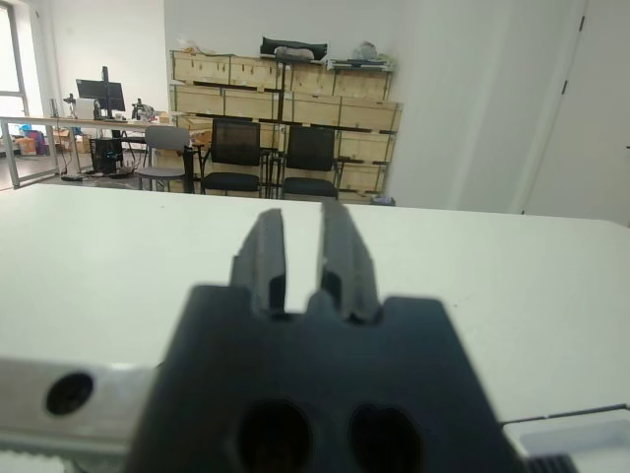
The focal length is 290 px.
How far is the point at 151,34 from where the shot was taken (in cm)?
291.2

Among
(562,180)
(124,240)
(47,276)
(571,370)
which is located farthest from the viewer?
(562,180)

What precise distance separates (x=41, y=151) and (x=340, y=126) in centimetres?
324.1

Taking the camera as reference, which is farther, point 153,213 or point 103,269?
point 153,213

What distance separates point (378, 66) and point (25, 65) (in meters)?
3.604

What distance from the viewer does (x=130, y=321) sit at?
0.244m

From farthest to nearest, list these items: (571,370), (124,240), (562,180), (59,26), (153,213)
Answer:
(59,26), (562,180), (153,213), (124,240), (571,370)

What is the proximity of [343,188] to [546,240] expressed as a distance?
215.6 centimetres

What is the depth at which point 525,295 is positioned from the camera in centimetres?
34.2

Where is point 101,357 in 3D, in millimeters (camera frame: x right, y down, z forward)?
(-140, 85, 207)

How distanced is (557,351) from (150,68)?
148.81 inches

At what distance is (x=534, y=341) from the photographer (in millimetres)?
263

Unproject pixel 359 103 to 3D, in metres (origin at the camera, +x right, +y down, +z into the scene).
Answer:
(0.522, -1.126, 2.440)

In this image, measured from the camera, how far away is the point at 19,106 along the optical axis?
306.7 centimetres

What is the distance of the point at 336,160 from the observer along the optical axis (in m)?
2.538

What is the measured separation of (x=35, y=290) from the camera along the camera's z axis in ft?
0.889

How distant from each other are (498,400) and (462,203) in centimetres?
271.0

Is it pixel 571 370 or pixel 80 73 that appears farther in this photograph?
pixel 80 73

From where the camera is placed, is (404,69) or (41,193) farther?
(404,69)

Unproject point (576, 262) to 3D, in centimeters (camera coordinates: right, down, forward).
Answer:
(44.2, 3.9, 45.3)

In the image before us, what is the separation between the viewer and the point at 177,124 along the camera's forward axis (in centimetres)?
243.2

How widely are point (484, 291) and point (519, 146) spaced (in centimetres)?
262.7

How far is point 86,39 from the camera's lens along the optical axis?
2.935 metres
